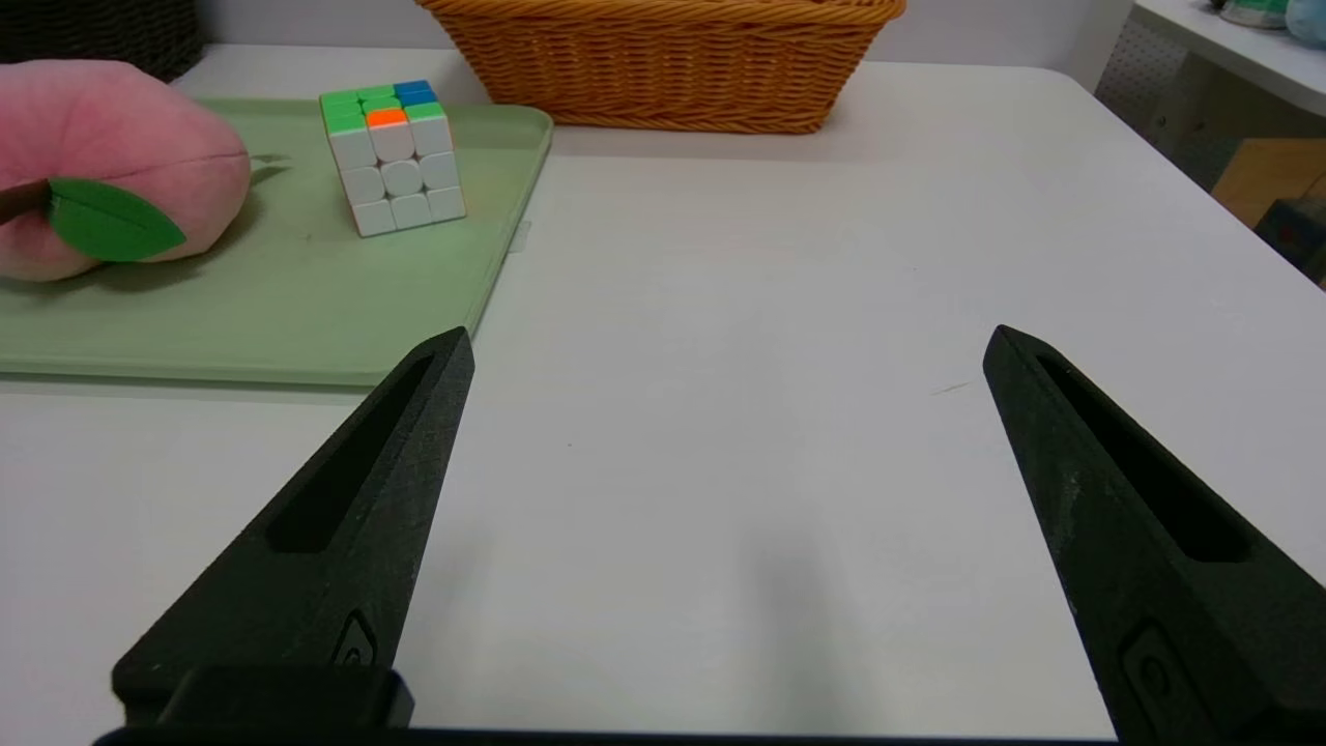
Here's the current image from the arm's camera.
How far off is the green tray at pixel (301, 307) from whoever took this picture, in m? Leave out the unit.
0.297

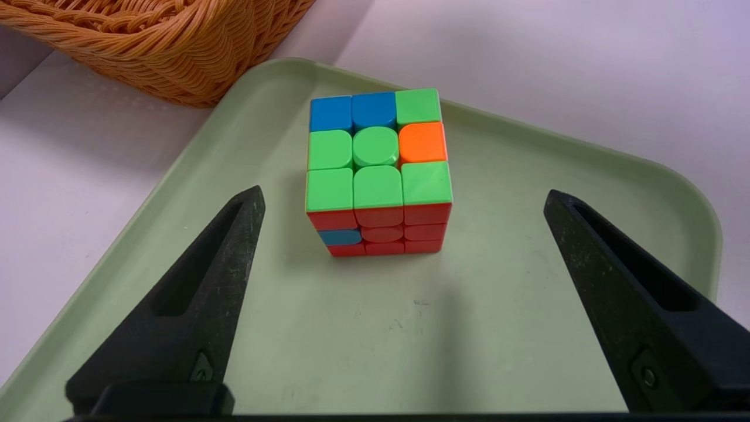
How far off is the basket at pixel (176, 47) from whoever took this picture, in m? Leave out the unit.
0.152

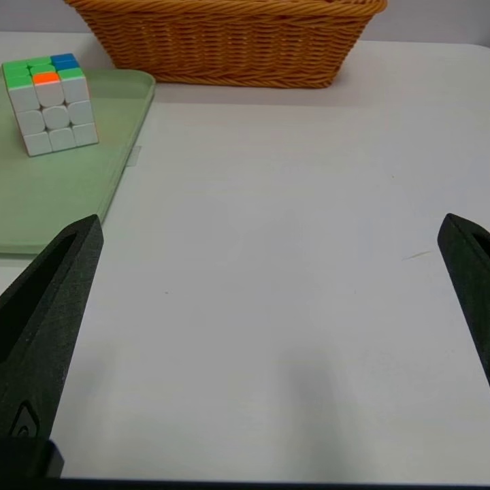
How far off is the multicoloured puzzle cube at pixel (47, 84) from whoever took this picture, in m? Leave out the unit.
0.310

